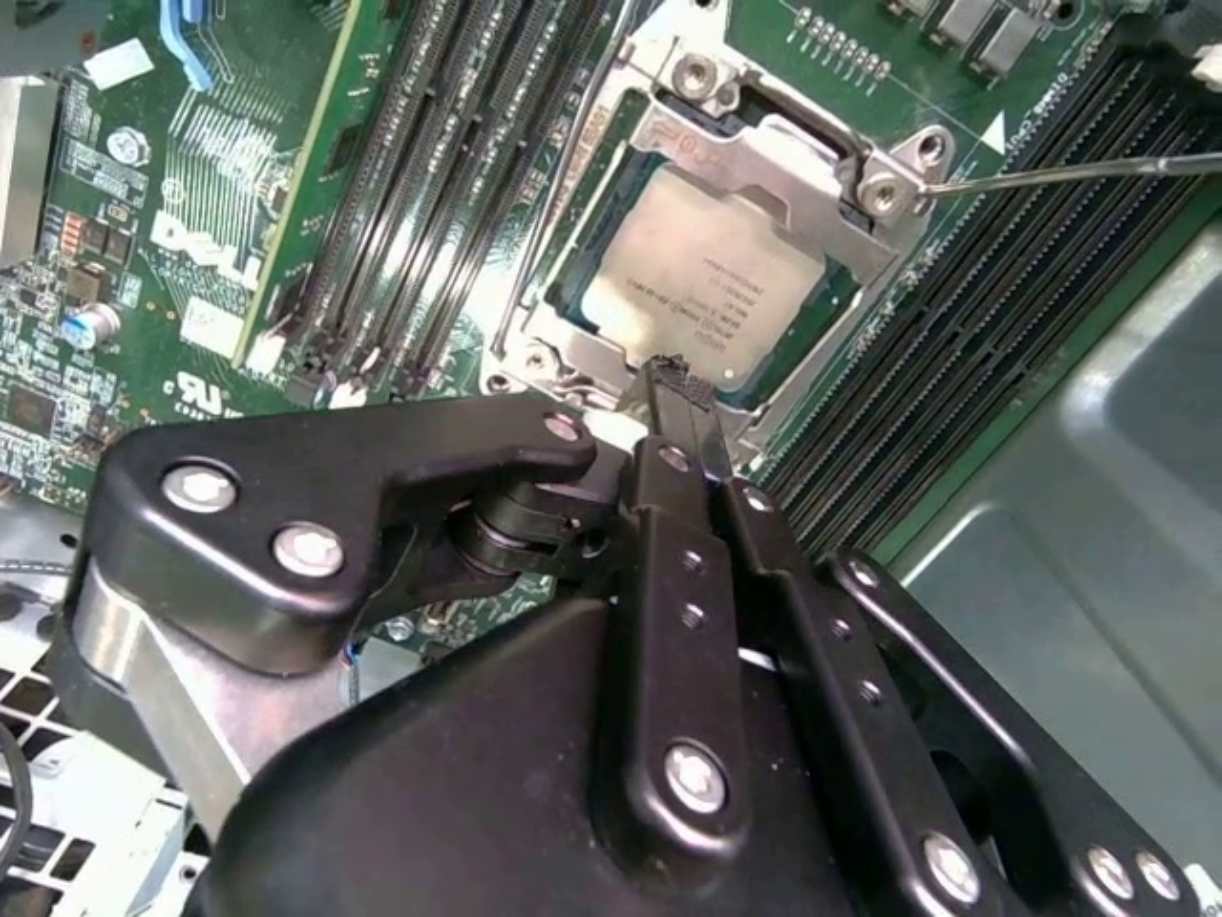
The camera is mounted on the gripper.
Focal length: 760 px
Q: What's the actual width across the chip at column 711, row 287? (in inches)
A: 1.7 inches.
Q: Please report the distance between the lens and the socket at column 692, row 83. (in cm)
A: 14.7 centimeters.
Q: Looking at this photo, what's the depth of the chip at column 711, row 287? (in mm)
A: 164 millimeters.
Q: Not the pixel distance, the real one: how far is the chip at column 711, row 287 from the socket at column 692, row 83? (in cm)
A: 4.1 centimeters.
